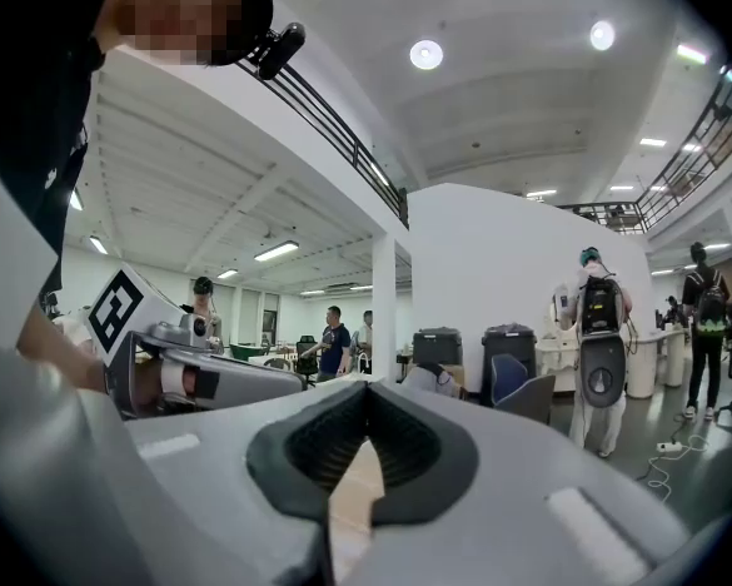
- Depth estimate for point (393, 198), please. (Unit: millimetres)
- about 3392 mm
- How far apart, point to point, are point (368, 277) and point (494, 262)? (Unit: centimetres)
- about 328.5 cm
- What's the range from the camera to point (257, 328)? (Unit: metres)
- about 5.422 m
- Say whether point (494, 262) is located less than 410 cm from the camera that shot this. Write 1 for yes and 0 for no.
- 1
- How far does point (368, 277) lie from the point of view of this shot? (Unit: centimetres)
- about 517.9 cm
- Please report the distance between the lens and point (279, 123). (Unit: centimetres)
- about 108.8 cm
